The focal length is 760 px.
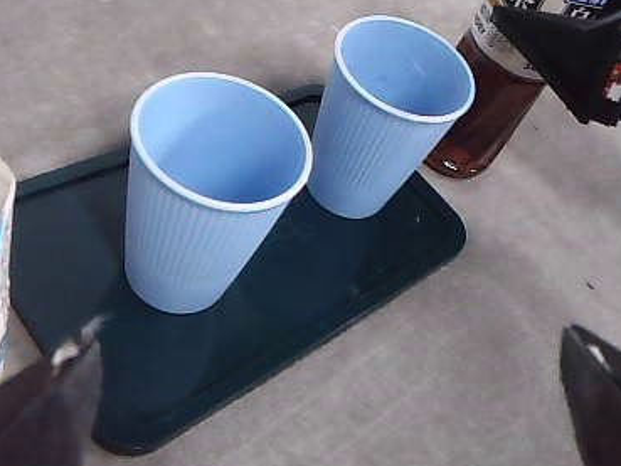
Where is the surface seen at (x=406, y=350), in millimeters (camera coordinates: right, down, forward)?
(55, 67, 445)

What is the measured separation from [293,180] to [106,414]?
13.9 centimetres

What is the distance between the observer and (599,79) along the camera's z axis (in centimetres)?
41.4

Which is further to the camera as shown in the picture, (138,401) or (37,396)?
(138,401)

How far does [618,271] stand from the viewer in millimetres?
540

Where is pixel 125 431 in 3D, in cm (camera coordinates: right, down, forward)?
(-8.5, 9.1, 36.4)

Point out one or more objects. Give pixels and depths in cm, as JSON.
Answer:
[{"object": "dark tray", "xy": [285, 301], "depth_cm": 43.5}]

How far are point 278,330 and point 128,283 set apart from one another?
0.08 metres

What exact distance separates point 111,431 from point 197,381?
0.156 ft

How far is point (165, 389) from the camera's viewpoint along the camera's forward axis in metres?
0.38

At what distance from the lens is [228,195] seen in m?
0.41

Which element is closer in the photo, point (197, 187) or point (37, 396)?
point (37, 396)

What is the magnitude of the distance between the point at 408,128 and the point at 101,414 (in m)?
0.21

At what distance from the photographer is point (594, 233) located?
0.56 m

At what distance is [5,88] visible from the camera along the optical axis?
0.47 meters

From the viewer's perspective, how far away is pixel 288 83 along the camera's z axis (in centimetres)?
55.0

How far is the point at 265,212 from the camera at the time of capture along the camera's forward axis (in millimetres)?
333

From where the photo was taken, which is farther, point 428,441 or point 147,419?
point 428,441
